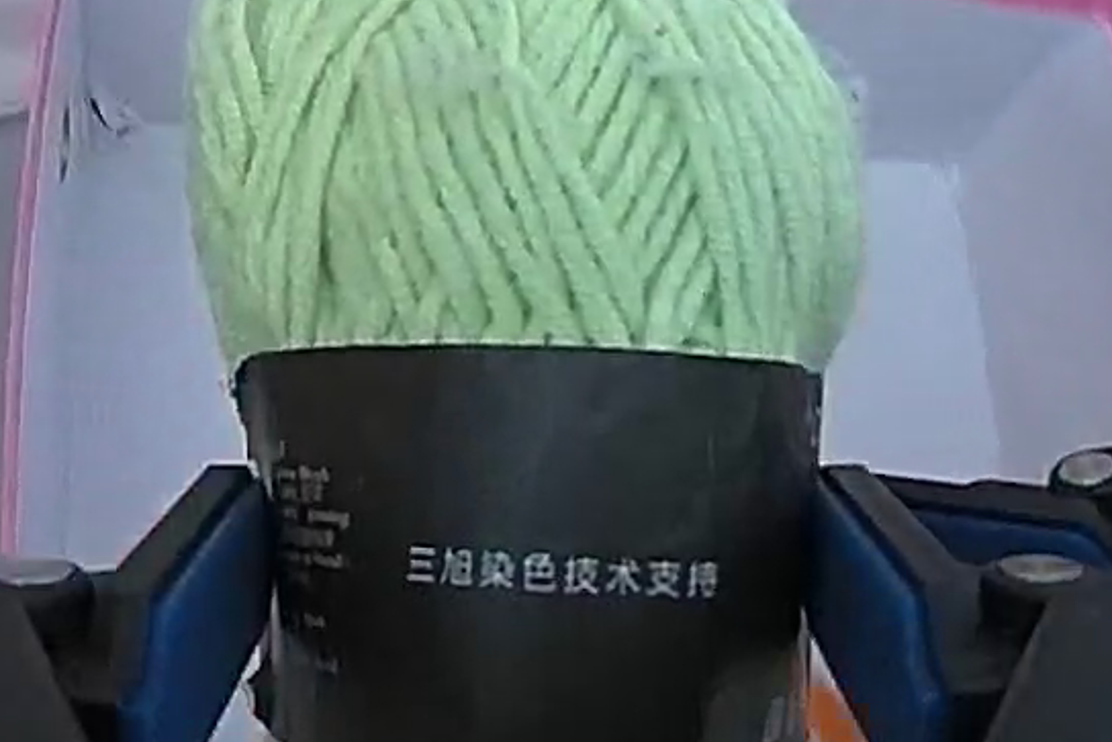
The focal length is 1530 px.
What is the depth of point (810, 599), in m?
0.139
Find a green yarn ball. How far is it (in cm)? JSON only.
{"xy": [503, 119], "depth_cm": 15.0}
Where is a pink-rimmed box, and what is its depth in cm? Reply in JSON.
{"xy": [1037, 285], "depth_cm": 42.4}
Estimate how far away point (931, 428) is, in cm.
43.4
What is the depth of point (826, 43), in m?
0.410
